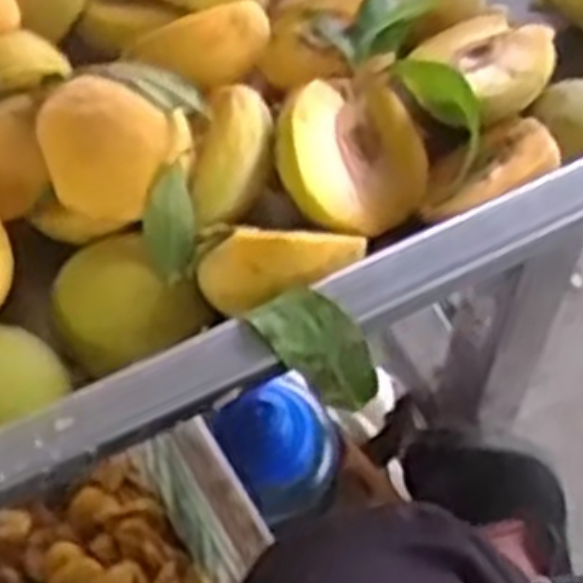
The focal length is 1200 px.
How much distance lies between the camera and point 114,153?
0.438 meters

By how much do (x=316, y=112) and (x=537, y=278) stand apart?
0.181 metres

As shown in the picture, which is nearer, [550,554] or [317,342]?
[317,342]

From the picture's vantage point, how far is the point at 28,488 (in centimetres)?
39.1

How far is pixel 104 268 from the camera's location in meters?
0.455

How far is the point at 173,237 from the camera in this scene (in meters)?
0.452

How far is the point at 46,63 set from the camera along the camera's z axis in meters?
0.490

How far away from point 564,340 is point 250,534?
0.461 metres

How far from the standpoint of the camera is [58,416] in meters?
0.397

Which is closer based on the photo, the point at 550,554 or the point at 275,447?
the point at 275,447

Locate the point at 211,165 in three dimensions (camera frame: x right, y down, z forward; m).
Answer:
(-0.030, -0.047, 0.454)

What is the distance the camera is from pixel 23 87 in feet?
1.573

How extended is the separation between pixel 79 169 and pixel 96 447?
0.107 metres

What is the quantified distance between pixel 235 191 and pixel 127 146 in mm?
45

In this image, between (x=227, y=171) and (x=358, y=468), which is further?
(x=358, y=468)

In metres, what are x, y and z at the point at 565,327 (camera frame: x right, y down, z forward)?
(0.219, 0.029, 0.957)

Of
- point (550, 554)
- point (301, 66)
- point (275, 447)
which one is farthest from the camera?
point (550, 554)

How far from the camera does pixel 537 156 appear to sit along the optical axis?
0.465 meters

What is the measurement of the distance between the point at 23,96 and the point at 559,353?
0.577 meters

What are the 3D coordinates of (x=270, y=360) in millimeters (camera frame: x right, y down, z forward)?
(-7, 24, 413)

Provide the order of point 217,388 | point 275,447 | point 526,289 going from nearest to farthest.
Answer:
point 217,388 → point 526,289 → point 275,447

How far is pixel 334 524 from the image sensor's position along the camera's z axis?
17.01 inches

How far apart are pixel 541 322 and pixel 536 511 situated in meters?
0.156
